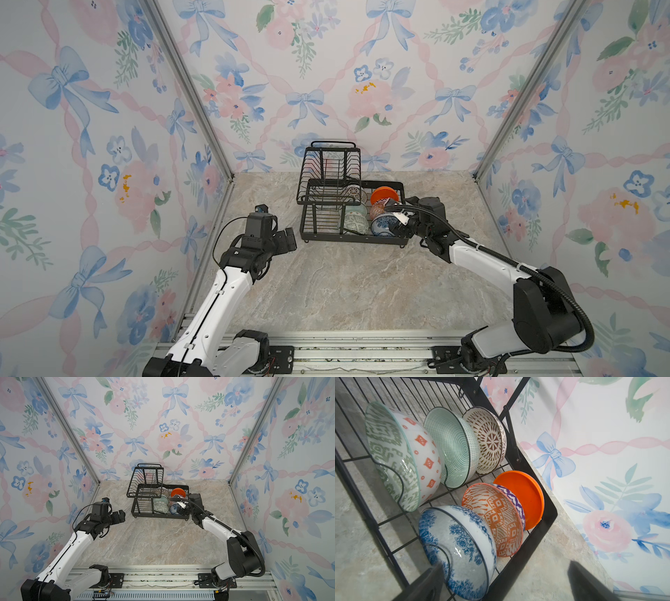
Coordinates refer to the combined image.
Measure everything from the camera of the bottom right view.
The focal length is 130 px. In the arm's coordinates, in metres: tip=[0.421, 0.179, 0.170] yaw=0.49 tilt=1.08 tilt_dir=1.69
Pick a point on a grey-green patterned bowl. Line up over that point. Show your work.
Grey-green patterned bowl: at (398, 457)
Spot straight below the gripper: (451, 569)
Offset right in the picture ~ -0.109 m
Offset up in the picture ~ 0.141 m
Picture right, in the arm's axes = (cos(yaw), sin(yaw)) = (cos(0.49), sin(0.49)) = (0.882, 0.471)
Picture up, in the arm's axes = (-sin(yaw), cos(yaw)) = (-0.471, 0.882)
Move = offset right * picture right + offset up * picture up = -0.109 * (0.882, 0.471) + 0.141 * (-0.471, 0.882) = (-0.163, 0.073) m
Target = tip + move = (0.421, 0.179) + (-0.163, 0.073) = (0.258, 0.252) m
Length of the move = sqrt((-0.163)**2 + 0.073**2) = 0.179 m
Lined up before the move (within 0.02 m)? 0.179 >= 0.02, so no
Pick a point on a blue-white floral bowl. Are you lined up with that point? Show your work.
Blue-white floral bowl: at (458, 551)
Spot straight below the gripper: (451, 569)
Offset right in the picture ~ 0.005 m
Offset up in the picture ~ 0.024 m
Picture right, in the arm's axes = (cos(yaw), sin(yaw)) = (cos(0.49), sin(0.49)) = (0.882, 0.471)
Picture up, in the arm's axes = (-sin(yaw), cos(yaw)) = (-0.471, 0.882)
Move = offset right * picture right + offset up * picture up = 0.005 * (0.882, 0.471) + 0.024 * (-0.471, 0.882) = (-0.007, 0.024) m
Target = tip + move = (0.421, 0.179) + (-0.007, 0.024) = (0.414, 0.203) m
Length of the move = sqrt((-0.007)**2 + 0.024**2) = 0.025 m
Lined up (within 0.02 m)? 0.025 >= 0.02, so no
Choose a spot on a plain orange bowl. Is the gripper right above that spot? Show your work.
Plain orange bowl: at (524, 498)
Spot straight below the gripper: (451, 569)
Offset right in the picture ~ 0.108 m
Offset up in the picture ~ 0.120 m
Picture right, in the arm's axes = (cos(yaw), sin(yaw)) = (cos(0.49), sin(0.49)) = (0.882, 0.471)
Picture up, in the arm's axes = (-sin(yaw), cos(yaw)) = (-0.471, 0.882)
Move = offset right * picture right + offset up * picture up = 0.108 * (0.882, 0.471) + 0.120 * (-0.471, 0.882) = (0.039, 0.157) m
Target = tip + move = (0.421, 0.179) + (0.039, 0.157) = (0.460, 0.336) m
Length of the move = sqrt(0.039**2 + 0.157**2) = 0.162 m
Lined up (within 0.02 m)? 0.162 >= 0.02, so no
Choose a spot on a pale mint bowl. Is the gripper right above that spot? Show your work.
Pale mint bowl: at (452, 447)
Spot straight below the gripper: (451, 569)
Offset right in the picture ~ -0.039 m
Offset up in the picture ~ 0.192 m
Picture right, in the arm's axes = (cos(yaw), sin(yaw)) = (cos(0.49), sin(0.49)) = (0.882, 0.471)
Picture up, in the arm's axes = (-sin(yaw), cos(yaw)) = (-0.471, 0.882)
Move = offset right * picture right + offset up * picture up = -0.039 * (0.882, 0.471) + 0.192 * (-0.471, 0.882) = (-0.125, 0.151) m
Target = tip + move = (0.421, 0.179) + (-0.125, 0.151) = (0.296, 0.330) m
Length of the move = sqrt((-0.125)**2 + 0.151**2) = 0.196 m
Lined up (within 0.02 m)? 0.196 >= 0.02, so no
